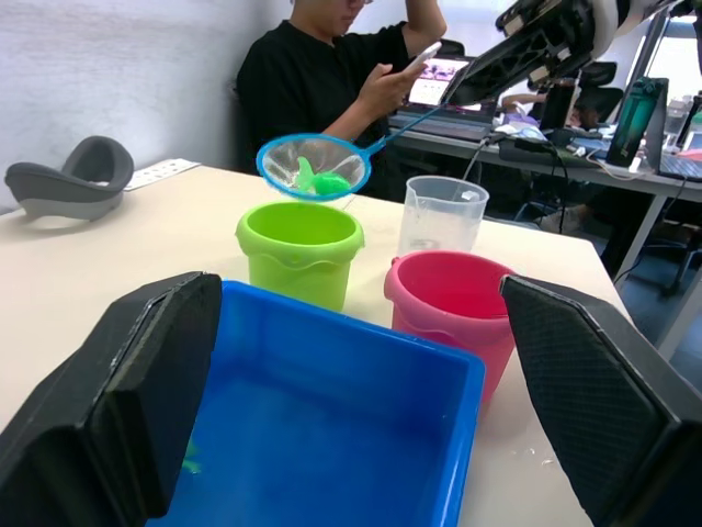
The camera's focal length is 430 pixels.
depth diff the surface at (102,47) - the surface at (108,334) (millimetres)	659
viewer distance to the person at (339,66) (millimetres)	1043
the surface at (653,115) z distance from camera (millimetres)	1155
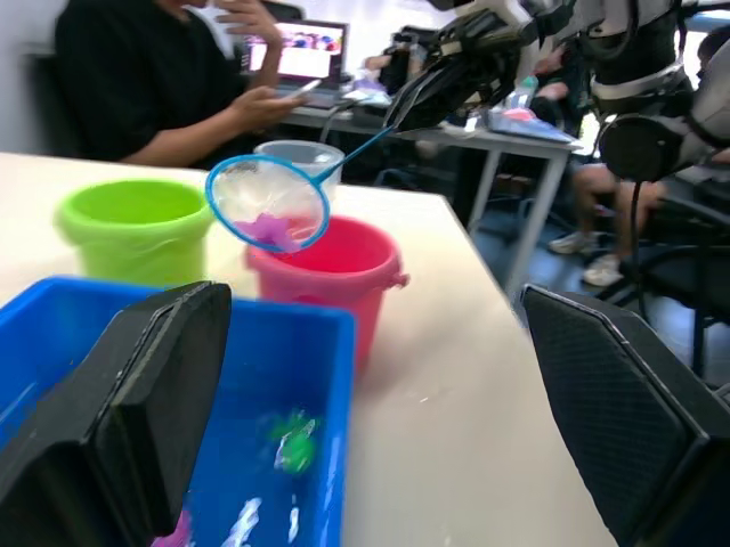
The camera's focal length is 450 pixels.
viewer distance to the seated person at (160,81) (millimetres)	895
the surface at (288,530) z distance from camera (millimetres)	226
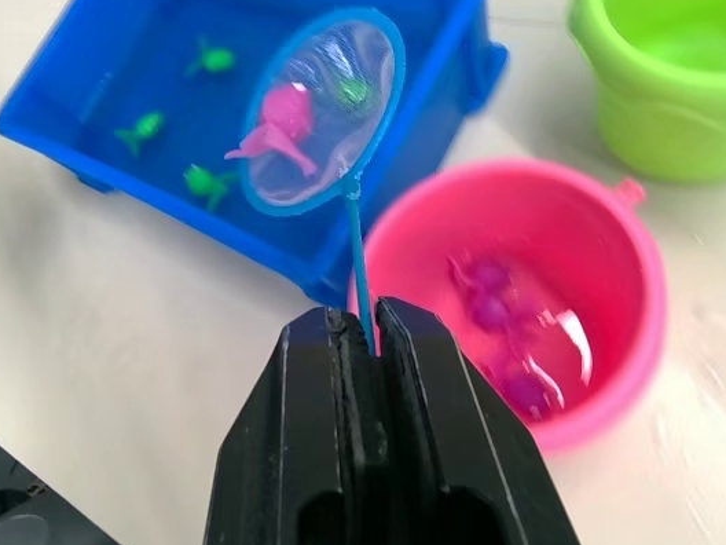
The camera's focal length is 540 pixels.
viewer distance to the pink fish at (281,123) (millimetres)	198
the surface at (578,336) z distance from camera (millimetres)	254
